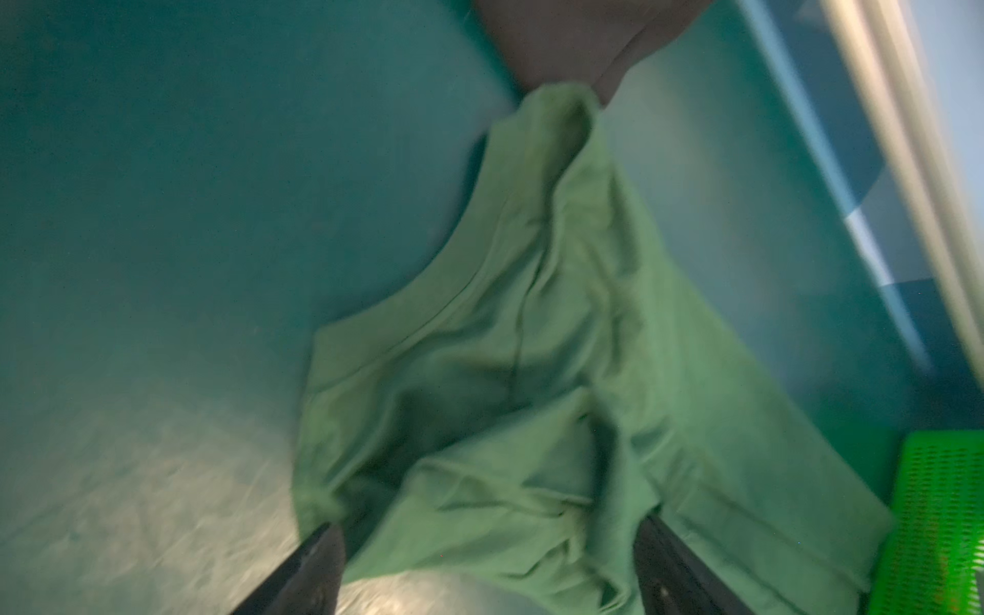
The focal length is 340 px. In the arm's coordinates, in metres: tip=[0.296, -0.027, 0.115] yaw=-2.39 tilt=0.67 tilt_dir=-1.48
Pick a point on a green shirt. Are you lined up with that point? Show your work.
Green shirt: at (545, 395)
Where the gripper would land, going straight down: (401, 432)
Offset right in the picture ≈ 0.095 m
Offset up in the picture ≈ 0.011 m
Picture right, in the arm's axes = (cos(yaw), sin(yaw)) = (cos(-2.39), sin(-2.39)) = (-0.731, -0.683)
Picture up, in the arm's axes = (-sin(yaw), cos(yaw)) = (0.683, -0.731)
Move = offset right × picture right + offset up × picture up = 0.095 × (-0.731, -0.683) + 0.011 × (0.683, -0.731) = (-0.062, -0.073) m
Target = tip + move = (0.296, -0.027) + (-0.062, -0.073) = (0.234, -0.100) m
Length of the move = √((-0.062)² + (-0.073)²) = 0.096 m
Lined up (within 0.02 m)? 0.096 ≥ 0.02, so no
